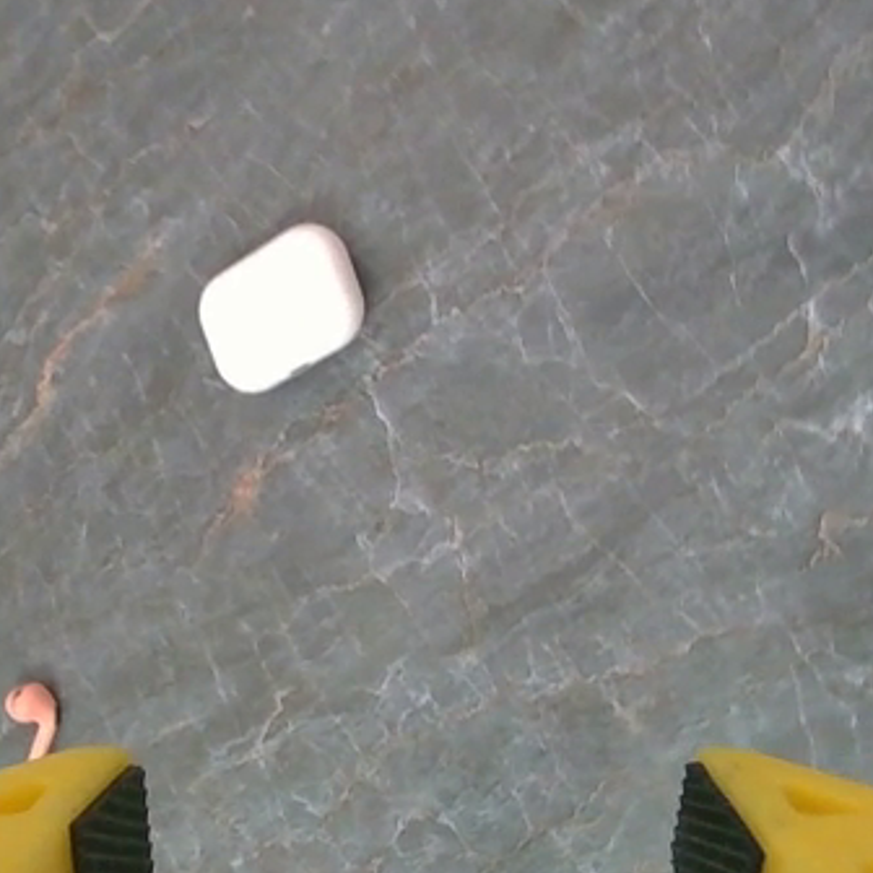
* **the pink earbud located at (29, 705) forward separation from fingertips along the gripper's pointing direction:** 23.5 centimetres
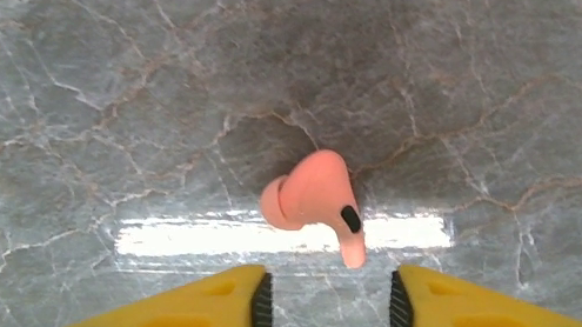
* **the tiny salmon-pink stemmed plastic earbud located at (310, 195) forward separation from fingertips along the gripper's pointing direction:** 1.4 centimetres
